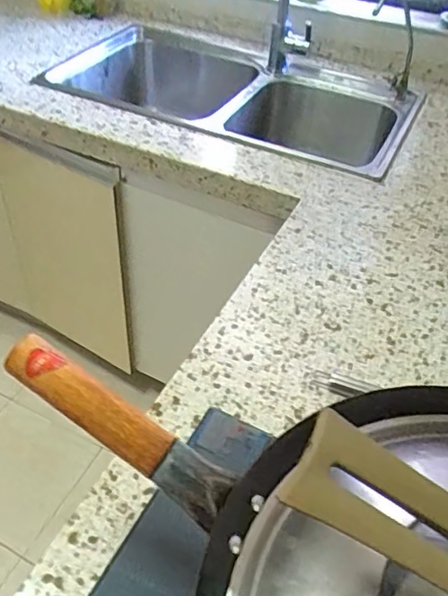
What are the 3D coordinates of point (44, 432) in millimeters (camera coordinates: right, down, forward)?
(-458, 342, 1429)

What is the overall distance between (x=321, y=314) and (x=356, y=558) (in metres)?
0.367

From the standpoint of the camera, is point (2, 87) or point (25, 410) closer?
point (2, 87)

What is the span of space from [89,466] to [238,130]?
2.914ft

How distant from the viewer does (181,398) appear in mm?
603

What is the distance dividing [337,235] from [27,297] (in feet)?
3.389

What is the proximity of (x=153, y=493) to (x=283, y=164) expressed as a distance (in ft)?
1.984

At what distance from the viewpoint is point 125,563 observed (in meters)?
0.486

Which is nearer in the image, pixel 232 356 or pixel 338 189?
pixel 232 356

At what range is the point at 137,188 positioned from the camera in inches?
40.59

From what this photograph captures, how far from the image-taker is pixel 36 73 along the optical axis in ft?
3.780

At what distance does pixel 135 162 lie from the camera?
3.231ft

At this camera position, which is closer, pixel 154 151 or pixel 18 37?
pixel 154 151

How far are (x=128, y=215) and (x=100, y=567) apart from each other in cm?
71.5

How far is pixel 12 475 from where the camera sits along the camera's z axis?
4.424ft

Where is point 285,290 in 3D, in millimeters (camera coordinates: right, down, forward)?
(79, -10, 728)

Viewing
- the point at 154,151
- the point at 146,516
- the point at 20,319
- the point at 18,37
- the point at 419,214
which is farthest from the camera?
the point at 20,319

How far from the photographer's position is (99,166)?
1032mm

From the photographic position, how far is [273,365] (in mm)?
643

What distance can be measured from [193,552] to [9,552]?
91.5 cm

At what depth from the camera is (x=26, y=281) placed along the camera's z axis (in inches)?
60.04

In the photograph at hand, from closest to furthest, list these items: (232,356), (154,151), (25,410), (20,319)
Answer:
(232,356) < (154,151) < (25,410) < (20,319)

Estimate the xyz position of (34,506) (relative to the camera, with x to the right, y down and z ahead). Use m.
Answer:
(-0.438, 0.482, 1.306)
